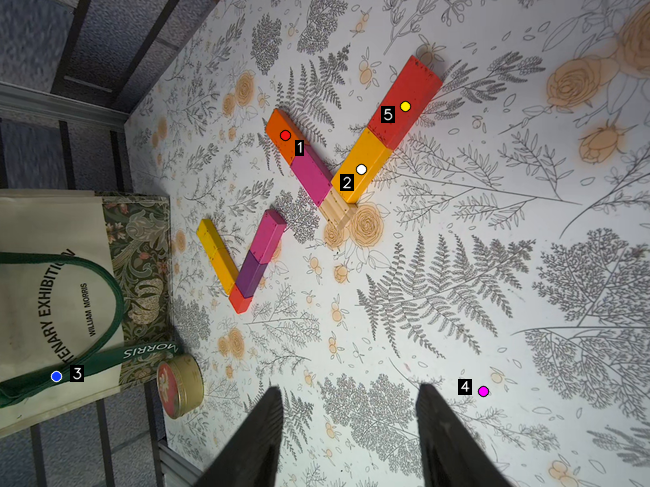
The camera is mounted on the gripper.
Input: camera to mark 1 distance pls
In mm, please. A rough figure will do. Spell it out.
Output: three hundred ten millimetres
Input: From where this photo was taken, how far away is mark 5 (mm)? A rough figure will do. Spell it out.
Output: two hundred eighteen millimetres
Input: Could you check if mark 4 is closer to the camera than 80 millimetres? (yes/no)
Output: no
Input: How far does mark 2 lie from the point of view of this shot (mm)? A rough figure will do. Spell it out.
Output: two hundred fifty millimetres
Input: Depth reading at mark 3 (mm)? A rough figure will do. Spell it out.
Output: four hundred twenty-five millimetres
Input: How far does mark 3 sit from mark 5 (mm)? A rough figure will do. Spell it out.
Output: five hundred sixty-nine millimetres
